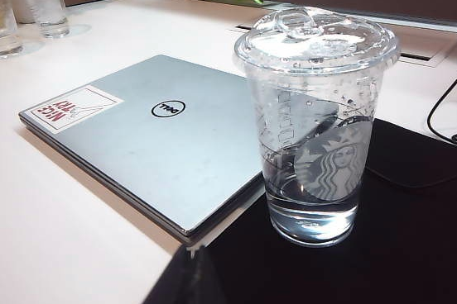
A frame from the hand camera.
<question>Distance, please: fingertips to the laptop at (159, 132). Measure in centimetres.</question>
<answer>Around 31.5 cm.</answer>
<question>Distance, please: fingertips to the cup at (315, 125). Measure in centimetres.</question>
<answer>Around 13.5 cm.</answer>
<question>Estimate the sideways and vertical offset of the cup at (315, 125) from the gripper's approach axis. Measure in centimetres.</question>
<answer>Right by 5.6 cm; down by 3.5 cm.</answer>
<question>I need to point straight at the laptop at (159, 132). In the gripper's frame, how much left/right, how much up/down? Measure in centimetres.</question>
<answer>Left by 7.2 cm; down by 14.6 cm.</answer>
